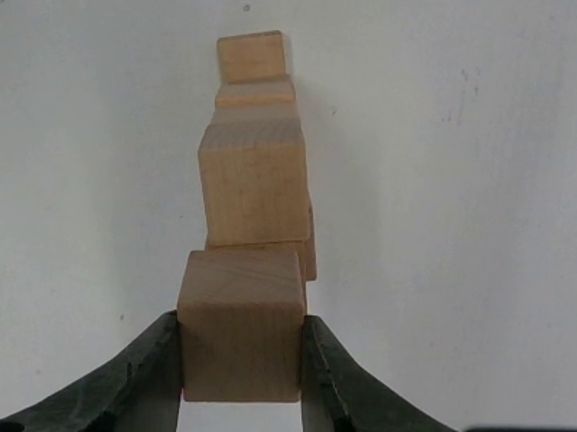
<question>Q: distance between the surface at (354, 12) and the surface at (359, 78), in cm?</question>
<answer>~3.0 centimetres</answer>
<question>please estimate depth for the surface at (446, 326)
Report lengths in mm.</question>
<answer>~341 millimetres</answer>
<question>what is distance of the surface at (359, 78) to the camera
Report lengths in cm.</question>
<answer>~28.4 centimetres</answer>
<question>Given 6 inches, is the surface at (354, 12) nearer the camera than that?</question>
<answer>no</answer>
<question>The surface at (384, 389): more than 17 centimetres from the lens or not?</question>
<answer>no</answer>
